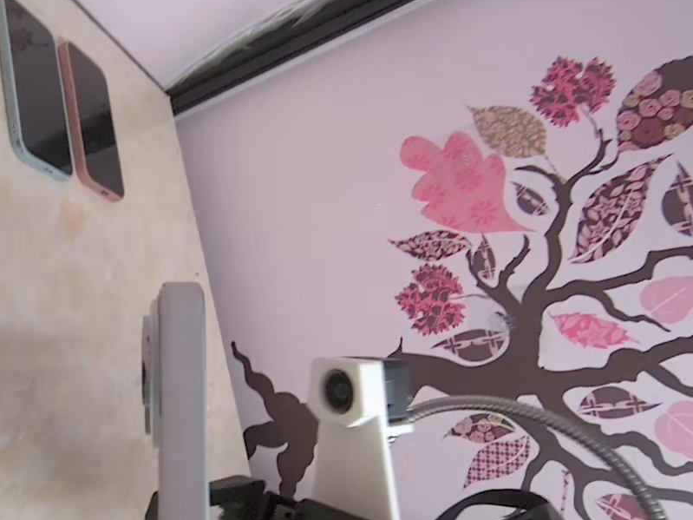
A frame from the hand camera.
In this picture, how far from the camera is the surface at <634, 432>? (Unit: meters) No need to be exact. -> I'd say 0.76 m.
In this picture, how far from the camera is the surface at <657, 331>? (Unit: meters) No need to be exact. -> I'd say 0.77 m.
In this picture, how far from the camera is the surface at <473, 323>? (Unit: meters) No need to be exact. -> I'd say 0.80 m.
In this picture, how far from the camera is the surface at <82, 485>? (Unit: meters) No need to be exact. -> I'd say 0.39 m.
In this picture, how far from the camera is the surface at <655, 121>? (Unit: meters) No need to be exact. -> I'd say 0.82 m.
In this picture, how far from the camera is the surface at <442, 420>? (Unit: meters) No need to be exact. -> I'd say 0.79 m.
